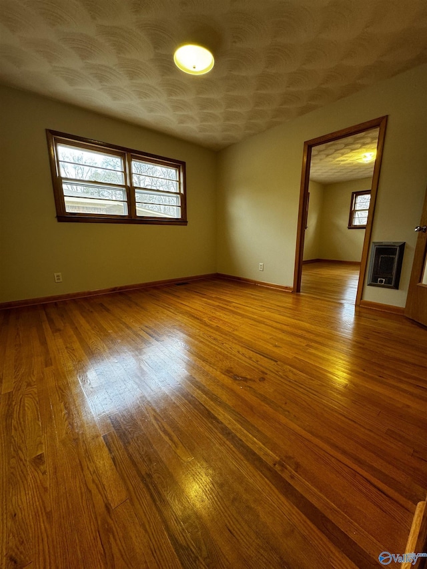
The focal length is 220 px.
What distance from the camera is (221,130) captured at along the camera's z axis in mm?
3291

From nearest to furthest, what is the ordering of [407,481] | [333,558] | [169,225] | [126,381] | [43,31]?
[333,558], [407,481], [126,381], [43,31], [169,225]

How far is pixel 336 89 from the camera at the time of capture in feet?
7.56

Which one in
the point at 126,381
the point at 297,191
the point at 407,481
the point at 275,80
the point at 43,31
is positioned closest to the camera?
the point at 407,481

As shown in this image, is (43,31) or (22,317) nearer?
(43,31)

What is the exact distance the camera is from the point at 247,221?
3811 mm

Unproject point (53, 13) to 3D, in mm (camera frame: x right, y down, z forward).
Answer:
(-1128, -1917, 1521)

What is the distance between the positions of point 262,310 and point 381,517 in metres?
1.88

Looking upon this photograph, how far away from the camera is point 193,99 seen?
252 cm

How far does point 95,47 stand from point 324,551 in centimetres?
322

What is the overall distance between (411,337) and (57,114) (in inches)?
172

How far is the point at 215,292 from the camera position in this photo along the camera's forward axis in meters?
3.30

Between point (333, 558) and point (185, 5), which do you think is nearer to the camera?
point (333, 558)

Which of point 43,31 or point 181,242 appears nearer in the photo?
point 43,31

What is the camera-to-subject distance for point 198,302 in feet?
9.16

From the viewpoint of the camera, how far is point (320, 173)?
5699 millimetres

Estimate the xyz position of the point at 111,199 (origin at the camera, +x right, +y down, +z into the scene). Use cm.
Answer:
(-147, -122, 309)

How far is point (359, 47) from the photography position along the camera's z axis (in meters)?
1.78

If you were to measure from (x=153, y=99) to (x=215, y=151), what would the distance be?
1.81 meters

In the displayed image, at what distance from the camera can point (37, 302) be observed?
8.82 ft

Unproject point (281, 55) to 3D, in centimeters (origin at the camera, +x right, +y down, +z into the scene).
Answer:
(59, -200, 189)

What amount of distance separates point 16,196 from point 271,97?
10.2ft

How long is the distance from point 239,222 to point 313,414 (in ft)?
11.2
